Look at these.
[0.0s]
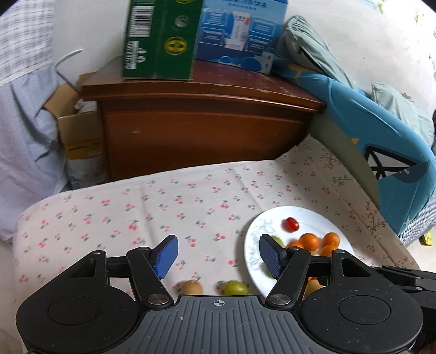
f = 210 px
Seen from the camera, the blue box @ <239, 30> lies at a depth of 46.5 cm.
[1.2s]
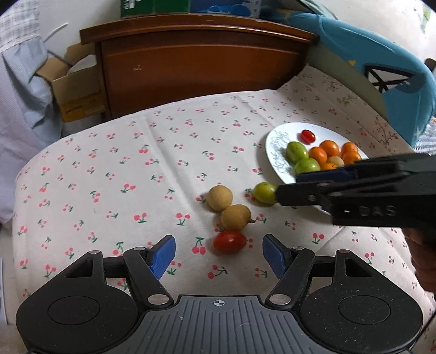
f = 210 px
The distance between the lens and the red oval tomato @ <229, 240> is 17.5 cm.
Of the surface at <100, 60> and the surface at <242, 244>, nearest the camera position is the surface at <242, 244>.
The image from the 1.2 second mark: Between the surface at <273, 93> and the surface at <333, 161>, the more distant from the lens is the surface at <273, 93>.
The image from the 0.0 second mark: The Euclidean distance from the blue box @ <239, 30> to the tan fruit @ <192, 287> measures 59.3 cm.
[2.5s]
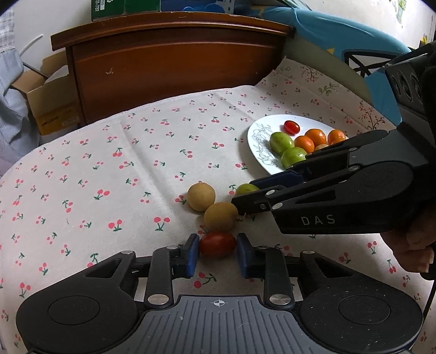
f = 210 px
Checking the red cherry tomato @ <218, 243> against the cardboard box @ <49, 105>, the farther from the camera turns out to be the cardboard box.
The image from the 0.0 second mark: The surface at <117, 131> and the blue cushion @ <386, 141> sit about 48.7 cm from each other.
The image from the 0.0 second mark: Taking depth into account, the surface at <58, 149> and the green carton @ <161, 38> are 41.7 cm apart.
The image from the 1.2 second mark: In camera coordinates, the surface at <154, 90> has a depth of 36.6 cm.
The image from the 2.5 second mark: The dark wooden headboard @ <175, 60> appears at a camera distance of 33.8 cm.
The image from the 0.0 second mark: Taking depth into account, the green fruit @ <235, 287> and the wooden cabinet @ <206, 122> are 28.8 cm apart.
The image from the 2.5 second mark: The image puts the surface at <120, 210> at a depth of 18.1 cm.
